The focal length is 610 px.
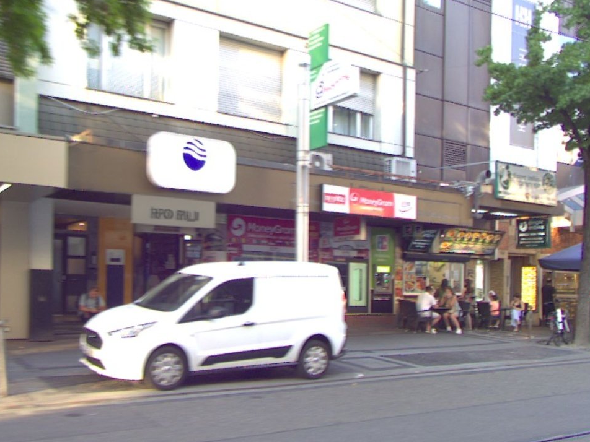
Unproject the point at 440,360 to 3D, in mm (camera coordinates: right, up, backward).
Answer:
(2795, -2627, -12223)

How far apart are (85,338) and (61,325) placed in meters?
4.53

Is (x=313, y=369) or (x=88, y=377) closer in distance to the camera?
(x=88, y=377)

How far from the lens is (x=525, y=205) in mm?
18855

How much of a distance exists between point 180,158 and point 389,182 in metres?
5.85

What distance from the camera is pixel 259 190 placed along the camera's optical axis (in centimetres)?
1302

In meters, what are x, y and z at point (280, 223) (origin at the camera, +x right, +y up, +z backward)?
(-0.41, -0.07, -16.48)

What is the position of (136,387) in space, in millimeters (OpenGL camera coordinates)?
(-2201, -2219, -8122)

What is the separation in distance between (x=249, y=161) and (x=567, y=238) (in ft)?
51.4

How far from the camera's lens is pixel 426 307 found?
18.1m

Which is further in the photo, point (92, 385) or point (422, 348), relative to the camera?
point (422, 348)

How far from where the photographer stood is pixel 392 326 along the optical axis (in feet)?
58.1

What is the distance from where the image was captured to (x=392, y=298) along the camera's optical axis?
19.0m

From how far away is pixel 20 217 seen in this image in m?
12.1

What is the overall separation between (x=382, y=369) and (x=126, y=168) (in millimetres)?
5769

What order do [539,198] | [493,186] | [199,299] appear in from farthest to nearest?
[539,198]
[493,186]
[199,299]

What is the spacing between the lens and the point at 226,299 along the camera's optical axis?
1032 centimetres

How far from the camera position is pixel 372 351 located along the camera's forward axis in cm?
1277

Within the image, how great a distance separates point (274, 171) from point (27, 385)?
23.5 feet

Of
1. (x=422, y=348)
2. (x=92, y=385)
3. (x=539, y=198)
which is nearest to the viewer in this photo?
(x=92, y=385)

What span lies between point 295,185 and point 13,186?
581 cm

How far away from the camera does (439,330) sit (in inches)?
677

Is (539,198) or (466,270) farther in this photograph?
(466,270)
